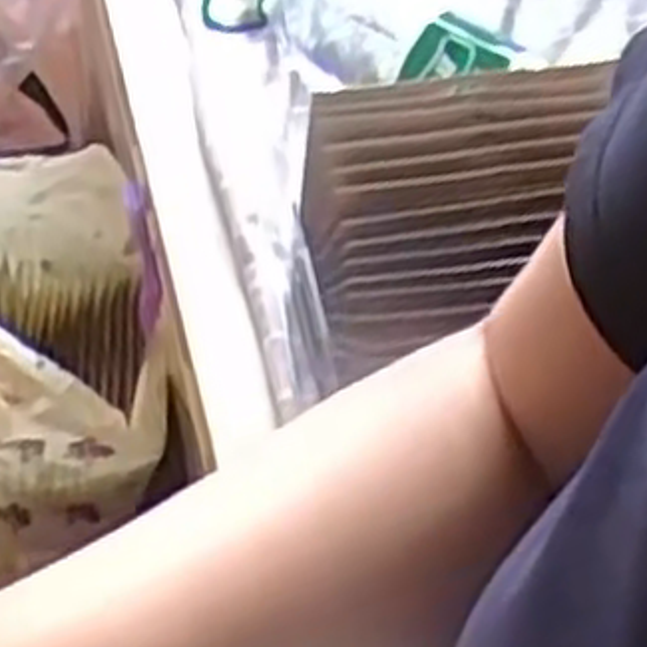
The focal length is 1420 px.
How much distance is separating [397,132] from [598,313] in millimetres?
402

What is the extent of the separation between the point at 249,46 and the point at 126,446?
0.326m

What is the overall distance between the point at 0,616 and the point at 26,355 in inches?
27.89

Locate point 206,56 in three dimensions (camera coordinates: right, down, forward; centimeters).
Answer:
(-8.5, -19.3, 101.3)

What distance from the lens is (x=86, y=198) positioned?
47.63 inches

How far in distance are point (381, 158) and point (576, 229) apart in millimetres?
390

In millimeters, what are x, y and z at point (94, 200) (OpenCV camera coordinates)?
(-196, -106, 1213)

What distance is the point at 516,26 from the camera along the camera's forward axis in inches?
42.17

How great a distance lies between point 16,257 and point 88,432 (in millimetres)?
241

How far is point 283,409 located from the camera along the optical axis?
2.765 ft

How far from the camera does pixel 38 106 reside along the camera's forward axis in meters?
1.461

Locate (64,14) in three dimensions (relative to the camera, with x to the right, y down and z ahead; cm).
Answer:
(-26.5, -31.5, 142.6)

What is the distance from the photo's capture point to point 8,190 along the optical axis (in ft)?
3.892

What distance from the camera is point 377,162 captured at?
78.1cm

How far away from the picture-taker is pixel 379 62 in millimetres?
1036

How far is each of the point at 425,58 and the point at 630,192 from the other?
0.597 metres

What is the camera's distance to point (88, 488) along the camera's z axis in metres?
1.166

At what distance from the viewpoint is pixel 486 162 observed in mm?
788
